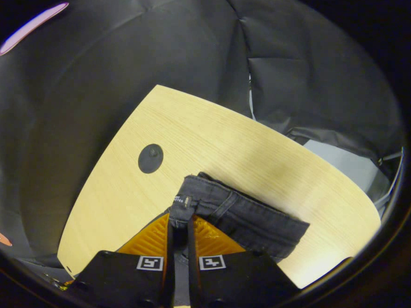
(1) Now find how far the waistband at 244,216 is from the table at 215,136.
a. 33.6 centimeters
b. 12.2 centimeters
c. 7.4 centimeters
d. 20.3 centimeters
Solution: b.
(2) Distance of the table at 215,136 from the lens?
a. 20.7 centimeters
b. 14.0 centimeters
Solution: a.
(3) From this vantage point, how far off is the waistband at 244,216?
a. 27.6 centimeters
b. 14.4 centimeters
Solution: b.
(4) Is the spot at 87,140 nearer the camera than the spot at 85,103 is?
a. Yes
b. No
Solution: b.
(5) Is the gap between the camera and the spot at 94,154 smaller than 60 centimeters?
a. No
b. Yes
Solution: b.
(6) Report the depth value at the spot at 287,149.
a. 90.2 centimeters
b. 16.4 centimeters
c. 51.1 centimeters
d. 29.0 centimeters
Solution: b.
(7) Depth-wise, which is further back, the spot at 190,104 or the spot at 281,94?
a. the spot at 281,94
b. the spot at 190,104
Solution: a.
